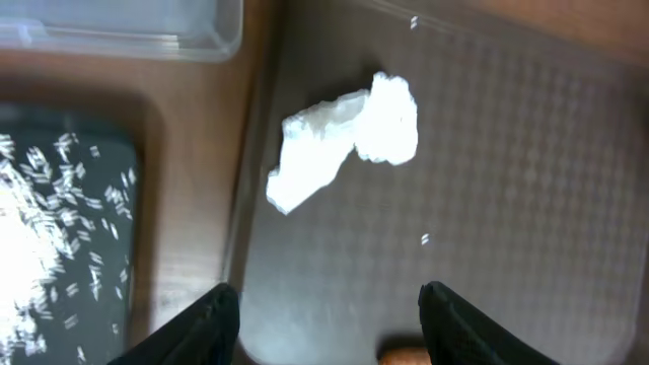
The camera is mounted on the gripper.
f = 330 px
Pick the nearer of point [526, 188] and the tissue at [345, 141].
the tissue at [345, 141]
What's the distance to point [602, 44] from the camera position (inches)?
12.0 inches
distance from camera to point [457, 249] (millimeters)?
267 millimeters
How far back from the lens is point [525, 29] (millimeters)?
277 millimeters
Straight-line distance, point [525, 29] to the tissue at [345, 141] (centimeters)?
20.1 centimeters
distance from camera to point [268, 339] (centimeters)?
22.9 centimeters
